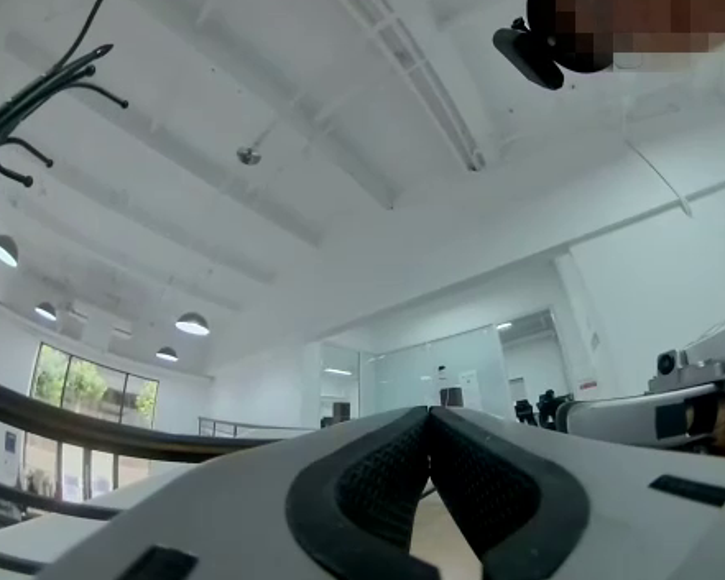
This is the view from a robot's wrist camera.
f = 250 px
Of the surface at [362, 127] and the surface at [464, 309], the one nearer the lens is the surface at [362, 127].
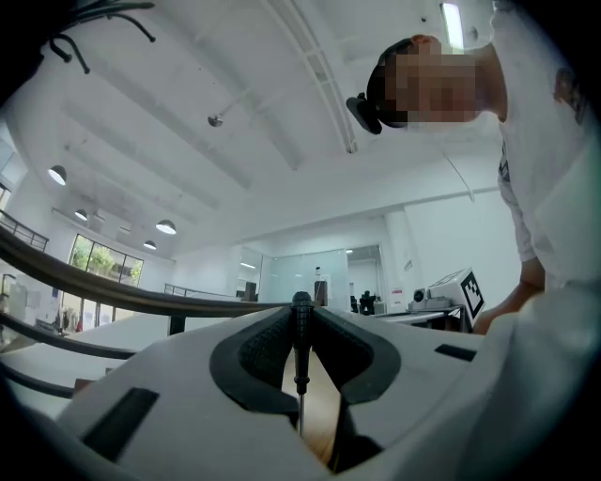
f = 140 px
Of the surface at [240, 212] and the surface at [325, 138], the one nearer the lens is the surface at [325, 138].
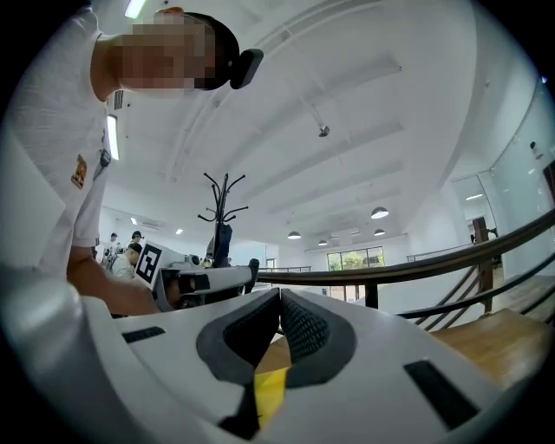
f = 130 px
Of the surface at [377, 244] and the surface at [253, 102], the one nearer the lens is the surface at [253, 102].
